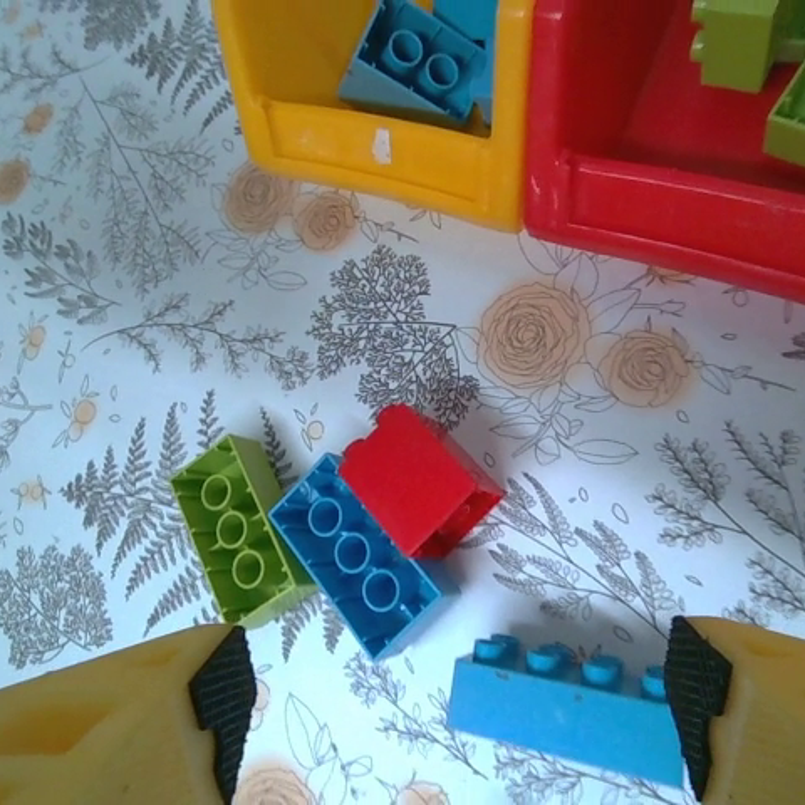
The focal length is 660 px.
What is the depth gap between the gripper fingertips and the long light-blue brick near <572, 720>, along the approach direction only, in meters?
Close to 0.051 meters.

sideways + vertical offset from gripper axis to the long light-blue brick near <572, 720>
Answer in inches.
Move the gripper 1.2 inches right and 3.0 inches down.

